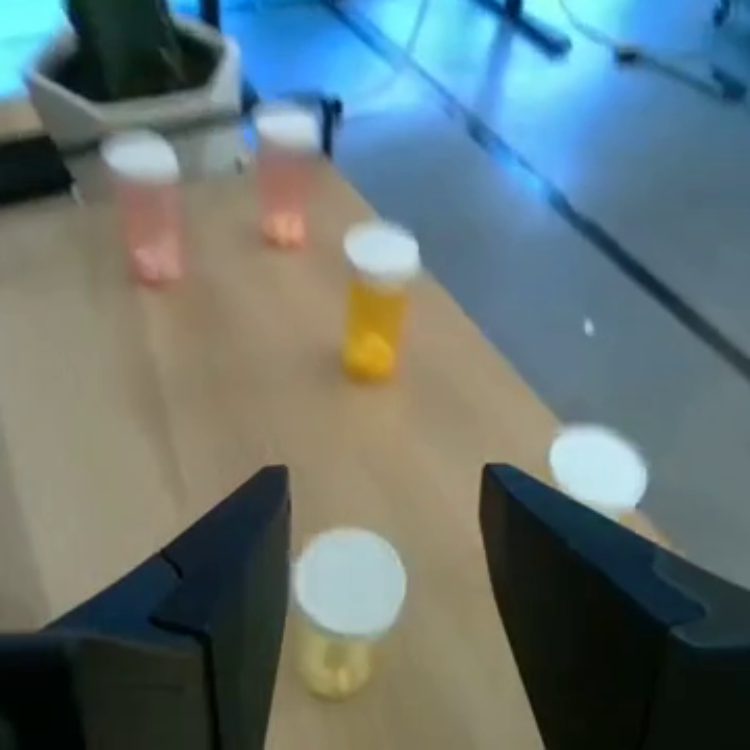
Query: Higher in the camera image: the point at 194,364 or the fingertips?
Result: the point at 194,364
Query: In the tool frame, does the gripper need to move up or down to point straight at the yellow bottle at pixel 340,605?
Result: down
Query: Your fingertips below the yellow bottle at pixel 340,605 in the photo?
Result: no
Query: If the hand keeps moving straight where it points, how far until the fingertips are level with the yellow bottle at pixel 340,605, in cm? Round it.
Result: 3 centimetres
